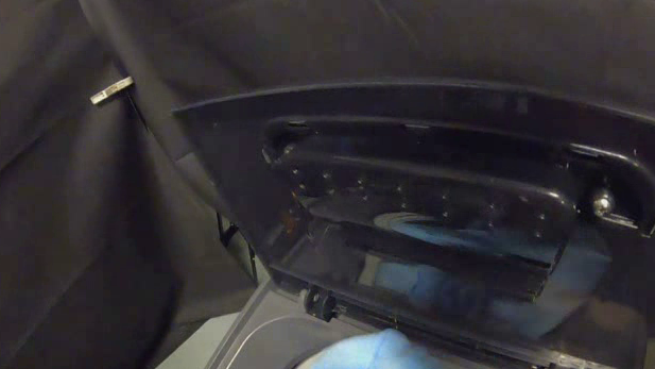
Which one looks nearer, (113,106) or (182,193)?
(113,106)

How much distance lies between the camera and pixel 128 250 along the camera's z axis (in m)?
0.921

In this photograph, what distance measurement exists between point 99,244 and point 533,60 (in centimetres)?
106.2

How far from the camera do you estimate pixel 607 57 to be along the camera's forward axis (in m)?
0.286

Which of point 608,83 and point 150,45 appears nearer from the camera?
point 608,83

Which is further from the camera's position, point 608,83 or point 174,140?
point 174,140

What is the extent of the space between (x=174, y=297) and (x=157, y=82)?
0.896m

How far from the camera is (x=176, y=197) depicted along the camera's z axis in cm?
97.2

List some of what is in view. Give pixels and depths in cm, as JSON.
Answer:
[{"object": "open washing machine", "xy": [287, 347], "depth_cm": 29.9}]

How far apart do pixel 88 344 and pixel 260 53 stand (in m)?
1.119

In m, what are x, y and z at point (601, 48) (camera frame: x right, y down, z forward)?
(0.310, -0.208, 0.284)

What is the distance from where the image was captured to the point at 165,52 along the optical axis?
68.0 centimetres

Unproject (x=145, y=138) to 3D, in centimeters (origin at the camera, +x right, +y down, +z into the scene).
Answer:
(-48.5, -16.0, 84.5)

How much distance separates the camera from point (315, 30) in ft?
1.612

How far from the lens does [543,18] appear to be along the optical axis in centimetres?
30.7

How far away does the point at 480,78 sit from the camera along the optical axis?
415mm

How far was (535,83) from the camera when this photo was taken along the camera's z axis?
0.373 metres

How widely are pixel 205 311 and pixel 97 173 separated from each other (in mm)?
858
